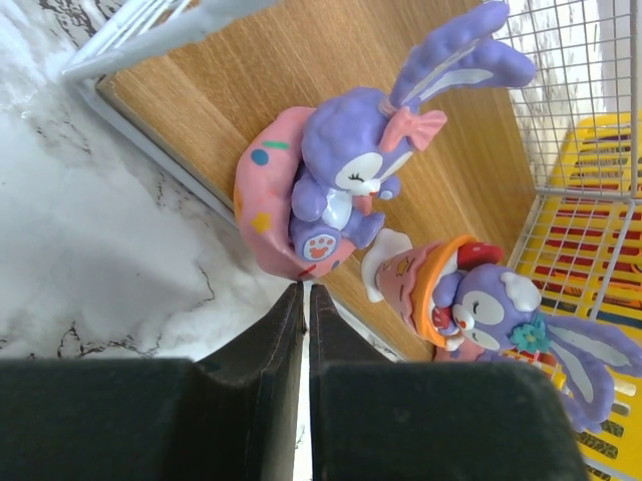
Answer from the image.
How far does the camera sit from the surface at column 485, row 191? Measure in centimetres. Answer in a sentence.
The camera is separated from the surface at column 485, row 191 by 27.2 cm.
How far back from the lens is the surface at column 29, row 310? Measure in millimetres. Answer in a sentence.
The surface at column 29, row 310 lies at roughly 111 mm from the camera.
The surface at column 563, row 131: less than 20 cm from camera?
No.
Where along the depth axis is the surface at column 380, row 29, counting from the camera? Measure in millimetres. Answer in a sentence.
The estimated depth of the surface at column 380, row 29 from the camera is 171 mm.
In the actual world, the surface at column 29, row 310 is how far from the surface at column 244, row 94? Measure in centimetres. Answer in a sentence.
The surface at column 244, row 94 lies at a distance from the surface at column 29, row 310 of about 9.2 cm.
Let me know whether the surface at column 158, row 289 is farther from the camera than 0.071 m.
Yes.
